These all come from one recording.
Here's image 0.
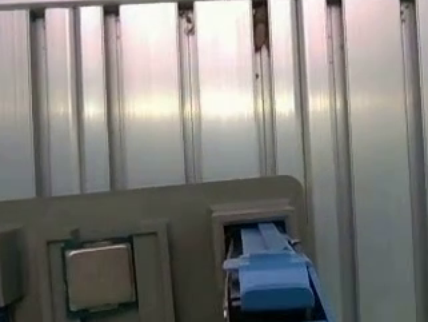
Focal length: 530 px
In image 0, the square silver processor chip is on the left.
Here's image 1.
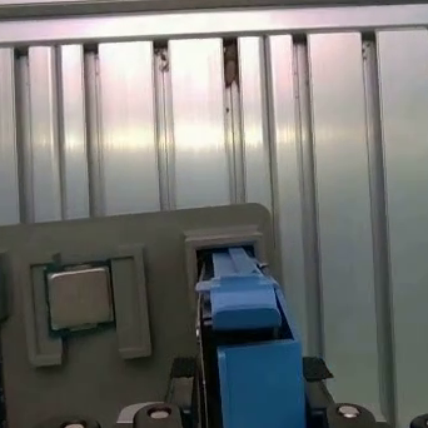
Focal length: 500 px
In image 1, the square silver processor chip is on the left.
